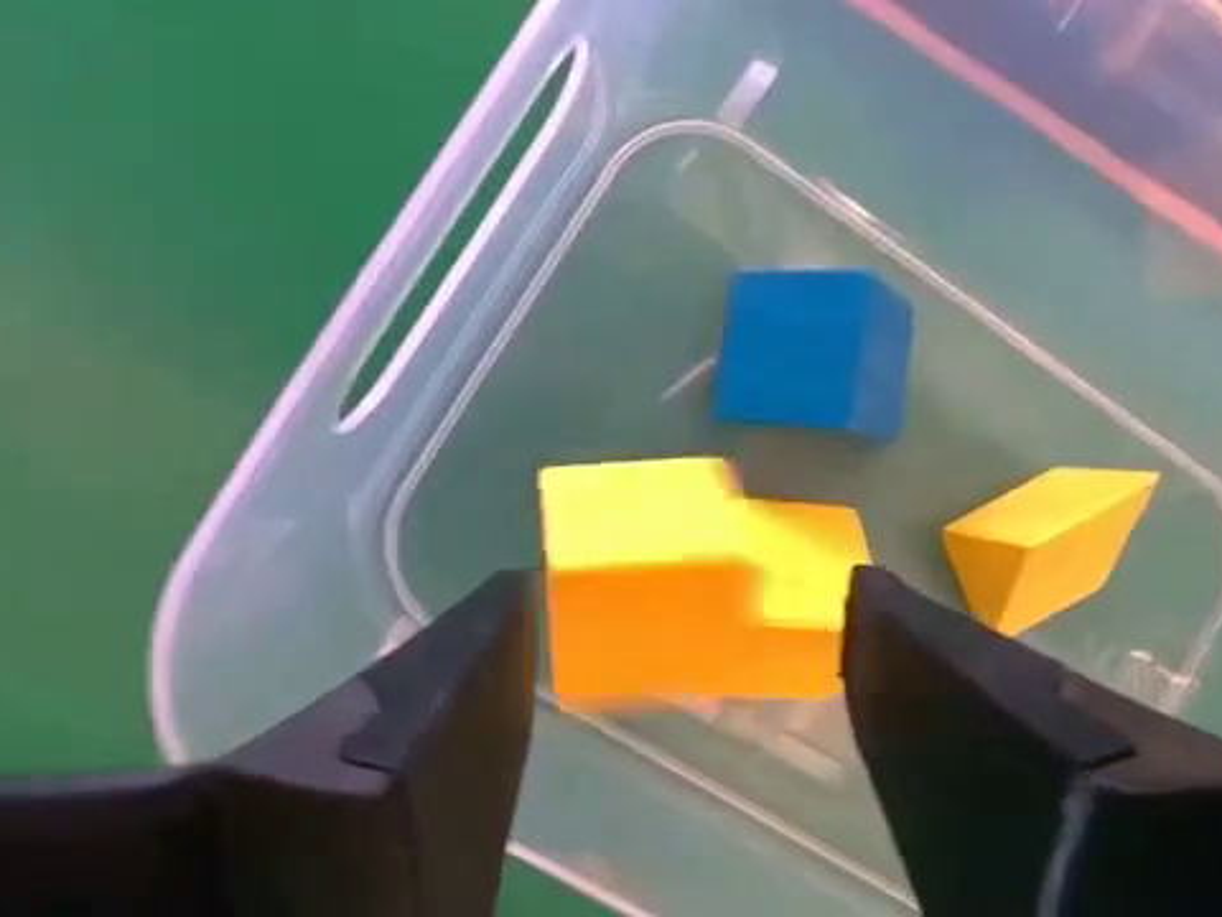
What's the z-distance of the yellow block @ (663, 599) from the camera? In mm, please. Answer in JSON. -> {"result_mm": 128}
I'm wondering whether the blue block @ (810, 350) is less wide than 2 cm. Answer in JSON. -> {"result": false}
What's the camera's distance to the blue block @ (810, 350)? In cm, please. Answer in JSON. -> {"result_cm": 15.9}
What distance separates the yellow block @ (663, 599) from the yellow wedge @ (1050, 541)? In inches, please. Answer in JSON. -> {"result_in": 3.4}
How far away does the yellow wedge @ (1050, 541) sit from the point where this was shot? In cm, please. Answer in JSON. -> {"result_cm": 16.3}
